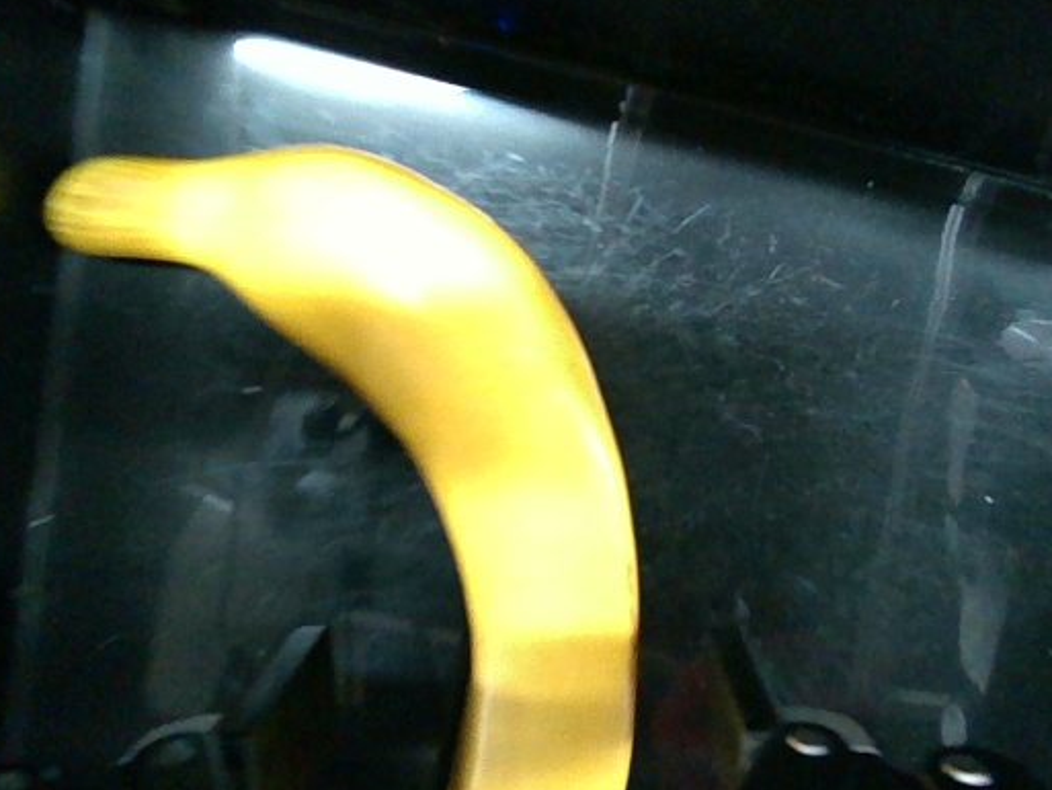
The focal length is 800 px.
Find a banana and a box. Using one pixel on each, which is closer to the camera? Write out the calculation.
Banana: at (501, 493), depth ≈ 14.0 cm
Box: at (891, 472), depth ≈ 18.6 cm
Comparison: 14.0 < 18.6
Closer: banana
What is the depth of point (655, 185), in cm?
16.5
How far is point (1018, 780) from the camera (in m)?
0.100
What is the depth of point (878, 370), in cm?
18.0
